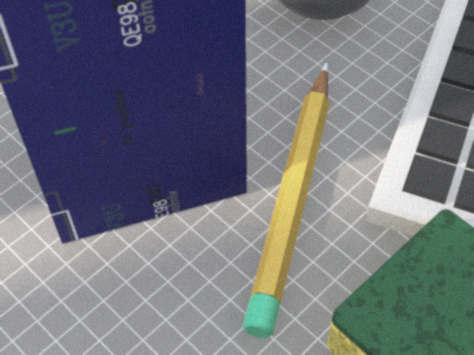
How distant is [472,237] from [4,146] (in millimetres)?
185

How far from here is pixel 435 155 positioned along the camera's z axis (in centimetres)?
30.2

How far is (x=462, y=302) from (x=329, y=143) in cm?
9.5

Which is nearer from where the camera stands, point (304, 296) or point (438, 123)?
point (304, 296)

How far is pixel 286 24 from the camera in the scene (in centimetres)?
36.4

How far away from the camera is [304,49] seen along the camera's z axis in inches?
13.98

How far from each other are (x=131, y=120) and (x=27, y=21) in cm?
5.4

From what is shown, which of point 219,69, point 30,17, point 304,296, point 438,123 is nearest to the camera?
point 30,17

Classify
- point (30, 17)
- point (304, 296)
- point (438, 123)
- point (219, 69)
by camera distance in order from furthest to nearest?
point (438, 123)
point (304, 296)
point (219, 69)
point (30, 17)

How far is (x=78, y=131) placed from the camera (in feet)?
0.826

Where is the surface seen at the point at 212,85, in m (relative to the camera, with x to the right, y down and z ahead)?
(-0.008, -0.029, 0.255)

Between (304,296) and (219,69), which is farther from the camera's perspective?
(304,296)

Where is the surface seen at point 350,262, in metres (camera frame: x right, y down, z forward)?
(0.041, 0.031, 0.294)

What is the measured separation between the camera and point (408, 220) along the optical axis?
29.1cm

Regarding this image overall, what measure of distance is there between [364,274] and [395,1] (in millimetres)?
144

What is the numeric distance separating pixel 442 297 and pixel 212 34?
110 millimetres

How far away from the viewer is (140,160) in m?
0.273

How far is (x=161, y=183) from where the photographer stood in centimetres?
28.8

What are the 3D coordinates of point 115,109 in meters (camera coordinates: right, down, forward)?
(-0.038, -0.021, 0.249)

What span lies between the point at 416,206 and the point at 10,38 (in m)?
0.154

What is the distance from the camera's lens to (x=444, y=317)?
252 mm

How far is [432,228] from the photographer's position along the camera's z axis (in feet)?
0.888

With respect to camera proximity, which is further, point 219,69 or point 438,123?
point 438,123
